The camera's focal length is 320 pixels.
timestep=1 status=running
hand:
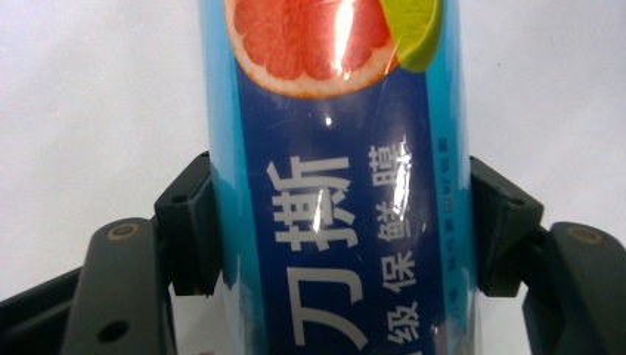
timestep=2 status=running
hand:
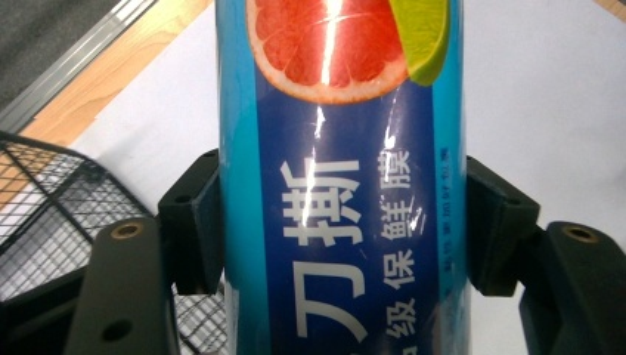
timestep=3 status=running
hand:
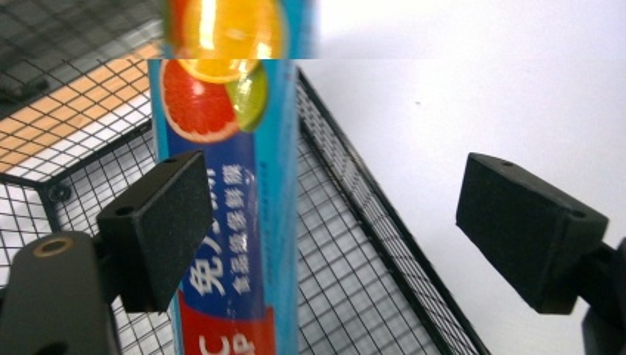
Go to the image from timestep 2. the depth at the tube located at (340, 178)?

6.4 centimetres.

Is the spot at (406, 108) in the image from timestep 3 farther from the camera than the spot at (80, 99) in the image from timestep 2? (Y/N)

N.

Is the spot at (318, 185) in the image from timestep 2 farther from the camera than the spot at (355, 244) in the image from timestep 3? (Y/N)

N.

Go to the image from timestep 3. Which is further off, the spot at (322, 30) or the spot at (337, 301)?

The spot at (322, 30).

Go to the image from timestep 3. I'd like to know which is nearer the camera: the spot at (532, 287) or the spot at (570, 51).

The spot at (532, 287).

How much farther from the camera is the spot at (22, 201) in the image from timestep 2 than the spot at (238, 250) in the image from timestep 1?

22.6 centimetres.

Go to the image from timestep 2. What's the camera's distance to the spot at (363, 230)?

6.5 centimetres.

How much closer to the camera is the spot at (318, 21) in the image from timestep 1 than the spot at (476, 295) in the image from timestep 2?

21.4 centimetres.

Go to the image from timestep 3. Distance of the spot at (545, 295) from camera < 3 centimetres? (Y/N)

N.

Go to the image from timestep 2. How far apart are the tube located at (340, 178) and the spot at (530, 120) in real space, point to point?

30.8 centimetres.

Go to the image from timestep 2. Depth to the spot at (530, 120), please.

29.5 centimetres.

